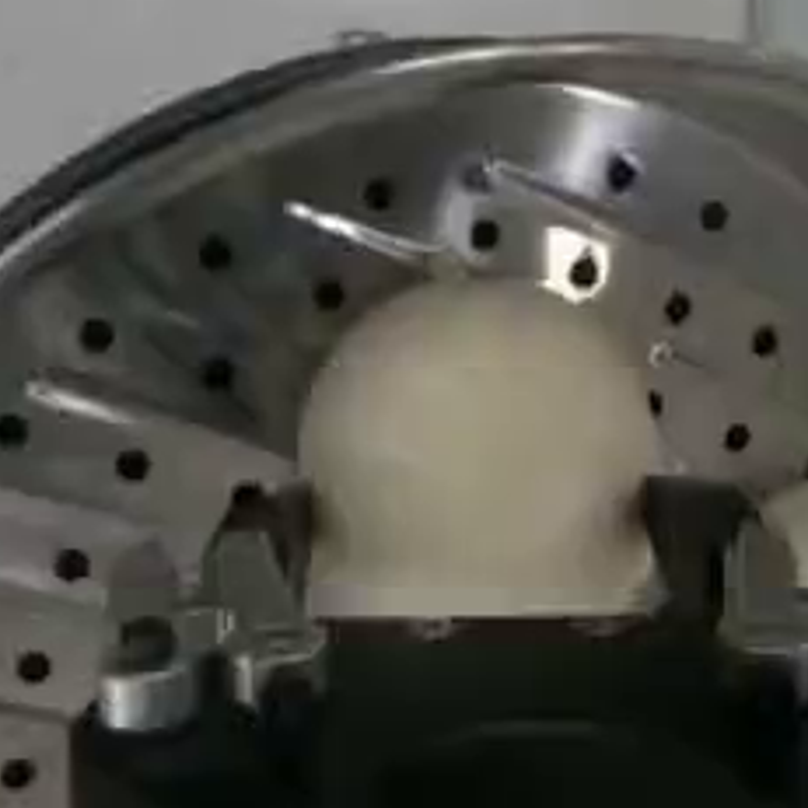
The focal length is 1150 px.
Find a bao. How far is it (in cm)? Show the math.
Position in the image: (480, 449)
Endpoints: (299, 449), (659, 449)
Span in the image = 659 − 299 = 360 px
Physical span ≈ 6.3 cm
Distance from the camera = focal length × physical span / span in the image = 1150 × 6.3 / 360 = 20.1 cm
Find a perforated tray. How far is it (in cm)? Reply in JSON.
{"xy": [61, 526], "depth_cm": 22.8}
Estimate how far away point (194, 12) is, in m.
0.366
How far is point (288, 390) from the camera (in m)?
0.238
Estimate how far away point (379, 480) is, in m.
0.190
